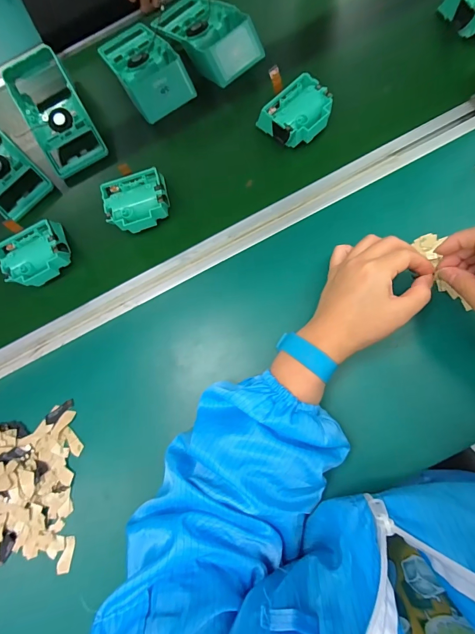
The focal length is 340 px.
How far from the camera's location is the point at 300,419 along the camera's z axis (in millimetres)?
295

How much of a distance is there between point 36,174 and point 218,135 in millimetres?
260

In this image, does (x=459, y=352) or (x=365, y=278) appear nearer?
(x=365, y=278)

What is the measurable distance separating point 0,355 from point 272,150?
17.02 inches

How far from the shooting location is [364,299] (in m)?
0.309

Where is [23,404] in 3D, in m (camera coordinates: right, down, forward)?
(-0.254, 0.103, 0.412)

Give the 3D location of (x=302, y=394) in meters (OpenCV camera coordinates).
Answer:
(0.059, 0.070, 0.307)

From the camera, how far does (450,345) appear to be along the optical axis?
374 millimetres

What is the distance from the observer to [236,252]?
1.367 feet

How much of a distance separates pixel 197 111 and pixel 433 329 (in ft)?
1.367

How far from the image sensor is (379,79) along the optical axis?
0.453 m

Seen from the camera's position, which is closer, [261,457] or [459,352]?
[261,457]

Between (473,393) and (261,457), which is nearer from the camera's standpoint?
(261,457)

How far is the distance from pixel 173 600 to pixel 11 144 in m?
0.571

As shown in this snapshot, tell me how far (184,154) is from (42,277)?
9.44 inches

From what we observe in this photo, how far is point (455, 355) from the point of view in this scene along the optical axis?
0.372m

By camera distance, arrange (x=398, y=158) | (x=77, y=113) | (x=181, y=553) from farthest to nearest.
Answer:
(x=77, y=113) > (x=398, y=158) > (x=181, y=553)

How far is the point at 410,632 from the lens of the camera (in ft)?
0.664

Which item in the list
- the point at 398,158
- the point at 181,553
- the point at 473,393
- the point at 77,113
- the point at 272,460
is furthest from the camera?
the point at 77,113

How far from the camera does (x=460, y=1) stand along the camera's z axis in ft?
1.354

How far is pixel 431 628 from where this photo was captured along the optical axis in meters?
0.208

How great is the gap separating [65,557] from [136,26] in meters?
0.711

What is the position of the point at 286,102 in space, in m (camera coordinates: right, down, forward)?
(0.061, -0.264, 0.417)
